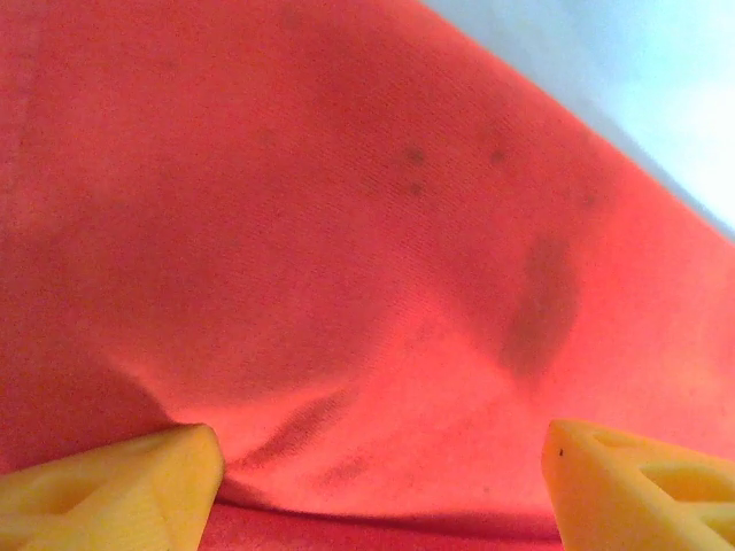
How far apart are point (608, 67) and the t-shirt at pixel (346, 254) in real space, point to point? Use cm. 5.9cm
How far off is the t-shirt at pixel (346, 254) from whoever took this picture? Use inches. 3.3in
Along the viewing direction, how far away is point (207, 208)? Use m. 0.075m
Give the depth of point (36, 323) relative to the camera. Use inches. 2.8in
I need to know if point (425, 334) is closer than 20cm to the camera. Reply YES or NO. YES
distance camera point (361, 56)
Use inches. 2.8in
